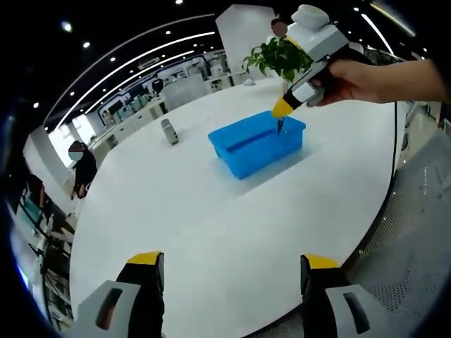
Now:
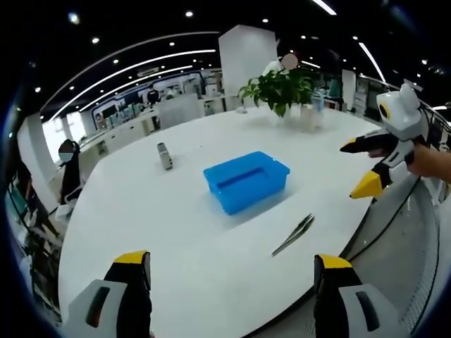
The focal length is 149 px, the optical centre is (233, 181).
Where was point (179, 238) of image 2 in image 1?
[183, 210]
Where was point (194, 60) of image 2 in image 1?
[195, 45]
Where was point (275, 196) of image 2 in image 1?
[292, 156]
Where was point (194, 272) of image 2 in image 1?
[198, 248]
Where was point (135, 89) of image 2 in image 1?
[139, 81]
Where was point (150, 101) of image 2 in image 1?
[156, 90]
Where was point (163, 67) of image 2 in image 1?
[163, 56]
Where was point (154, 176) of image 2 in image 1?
[160, 153]
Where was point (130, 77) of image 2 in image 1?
[131, 71]
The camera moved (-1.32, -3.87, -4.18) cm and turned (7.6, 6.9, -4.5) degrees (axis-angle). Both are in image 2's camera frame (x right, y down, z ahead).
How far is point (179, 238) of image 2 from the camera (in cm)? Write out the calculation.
In image 1: (183, 210)
Lens distortion: too large to triangulate
Depth by eye ≈ 26.7 cm
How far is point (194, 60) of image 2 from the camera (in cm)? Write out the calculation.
In image 1: (195, 45)
Lens distortion: too large to triangulate
Depth by eye ≈ 322.0 cm
